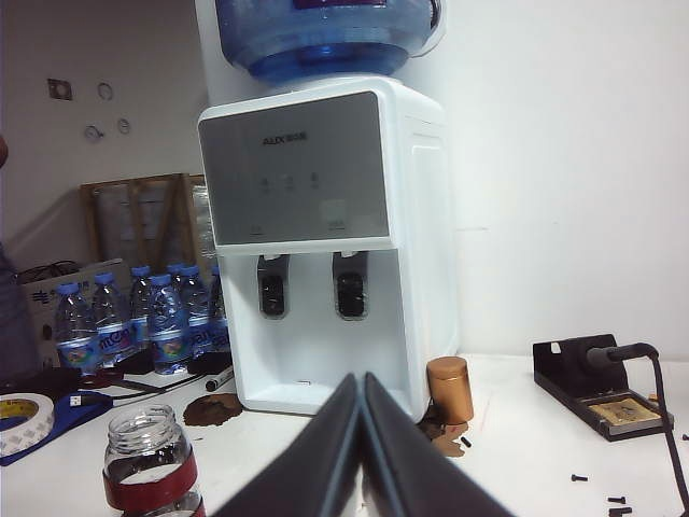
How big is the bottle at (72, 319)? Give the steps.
True size ≈ 15.2 cm
Endpoints: (67, 284), (82, 373)
Size in pixels = √((82 - 67)² + (373 - 284)²) = 90 px
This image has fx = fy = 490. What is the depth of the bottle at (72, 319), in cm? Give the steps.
Distance = focal length · true size / size in pixels = 490 · 15.2 / 90 = 82.8 cm
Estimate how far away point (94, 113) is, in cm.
283.4
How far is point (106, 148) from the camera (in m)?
2.895
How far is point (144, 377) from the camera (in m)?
0.826
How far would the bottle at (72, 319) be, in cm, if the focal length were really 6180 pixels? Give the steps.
Distance = focal length · true size / size in pixels = 6180 · 15.2 / 90 = 1043.7 cm
